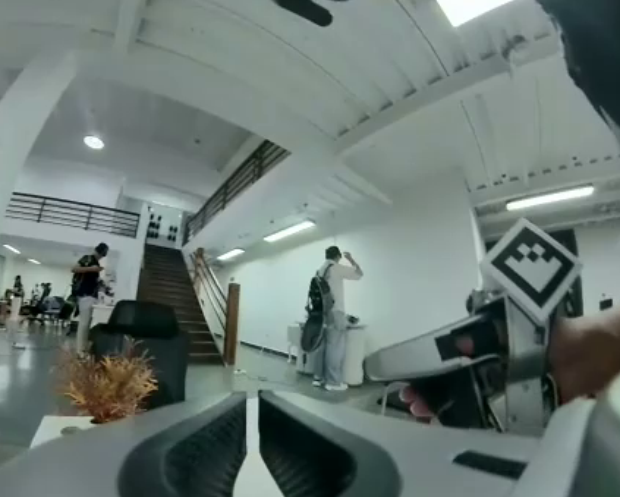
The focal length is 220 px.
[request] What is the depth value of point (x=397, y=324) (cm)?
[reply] 260.7 cm.
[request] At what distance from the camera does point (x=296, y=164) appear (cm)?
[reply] 257.1 cm.
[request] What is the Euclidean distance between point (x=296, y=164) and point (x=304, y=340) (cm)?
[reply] 203.2 cm.
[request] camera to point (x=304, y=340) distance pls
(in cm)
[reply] 241.8 cm.
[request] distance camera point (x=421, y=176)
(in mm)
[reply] 2750 mm.
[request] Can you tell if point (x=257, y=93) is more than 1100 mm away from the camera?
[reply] Yes.
